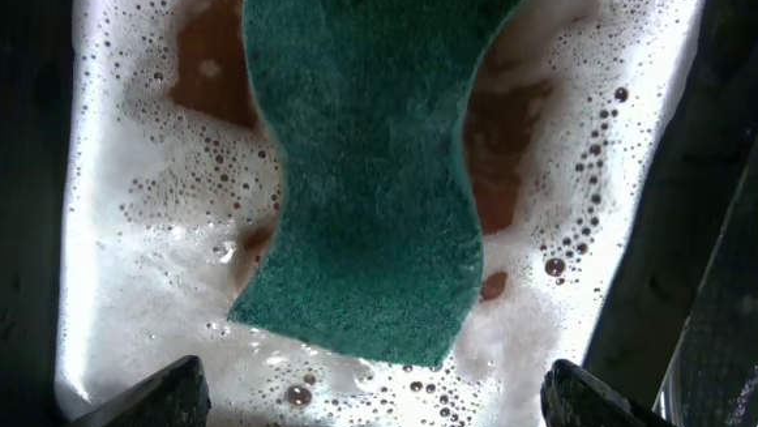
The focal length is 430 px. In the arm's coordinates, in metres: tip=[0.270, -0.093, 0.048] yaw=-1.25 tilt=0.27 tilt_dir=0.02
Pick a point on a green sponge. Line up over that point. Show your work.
Green sponge: pixel (363, 287)
Going straight down, the gripper lands at: (366, 329)
Error right in the picture ≈ -0.001 m
Error up in the picture ≈ 0.014 m
Picture right, in the arm's axes = (cos(yaw), sin(yaw)) = (cos(-1.25), sin(-1.25)) = (0.315, -0.949)
Picture up, in the arm's axes = (-sin(yaw), cos(yaw)) = (0.949, 0.315)
Move = error right × picture right + error up × picture up = -0.001 × (0.315, -0.949) + 0.014 × (0.949, 0.315) = (0.013, 0.005) m
Goal = tip + move = (0.270, -0.093) + (0.013, 0.005) = (0.283, -0.088) m
Length of the move = √(0.013² + 0.005²) = 0.014 m
Lined up before moving (within 0.02 m)? 0.014 < 0.02, so yes
